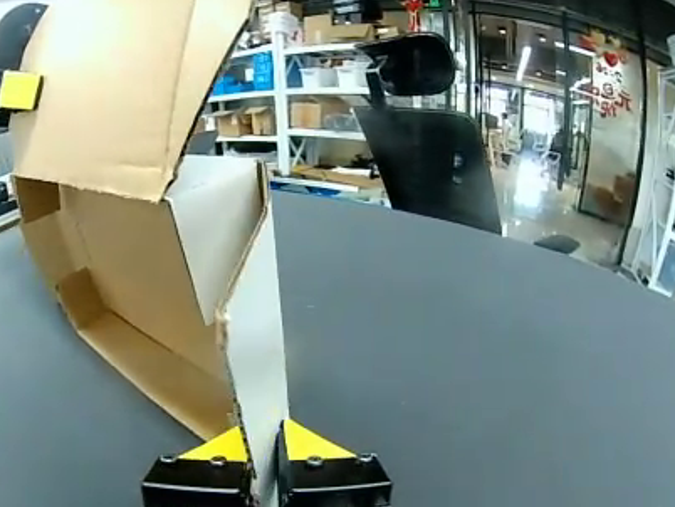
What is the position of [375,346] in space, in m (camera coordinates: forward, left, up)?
(0.241, -0.028, -0.064)

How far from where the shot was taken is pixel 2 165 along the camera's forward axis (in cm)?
175.5

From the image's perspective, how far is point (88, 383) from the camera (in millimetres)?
178

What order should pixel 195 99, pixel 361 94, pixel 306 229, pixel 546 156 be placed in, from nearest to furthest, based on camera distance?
pixel 195 99 → pixel 306 229 → pixel 361 94 → pixel 546 156

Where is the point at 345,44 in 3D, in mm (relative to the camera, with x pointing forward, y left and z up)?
(2307, -125, 1553)

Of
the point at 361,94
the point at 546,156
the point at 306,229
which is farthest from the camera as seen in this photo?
the point at 546,156

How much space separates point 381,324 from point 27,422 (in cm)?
26.2

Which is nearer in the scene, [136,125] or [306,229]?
[136,125]

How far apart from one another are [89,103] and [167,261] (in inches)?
3.79

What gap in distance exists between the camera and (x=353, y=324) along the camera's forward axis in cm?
26.4

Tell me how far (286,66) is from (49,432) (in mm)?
3061

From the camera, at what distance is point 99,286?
0.779 feet

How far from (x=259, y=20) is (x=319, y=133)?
1.451 m

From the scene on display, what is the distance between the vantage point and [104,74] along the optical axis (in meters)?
0.095

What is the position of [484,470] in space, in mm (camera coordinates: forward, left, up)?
(147, -82, -107)

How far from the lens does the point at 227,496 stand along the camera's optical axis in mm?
63

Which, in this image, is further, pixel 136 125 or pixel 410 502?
pixel 410 502

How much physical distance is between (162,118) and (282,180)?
276.4 cm

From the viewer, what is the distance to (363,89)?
242.6 centimetres

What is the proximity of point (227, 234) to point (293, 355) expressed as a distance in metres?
0.151

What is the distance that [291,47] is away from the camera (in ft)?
8.349

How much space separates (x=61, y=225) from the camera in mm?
217
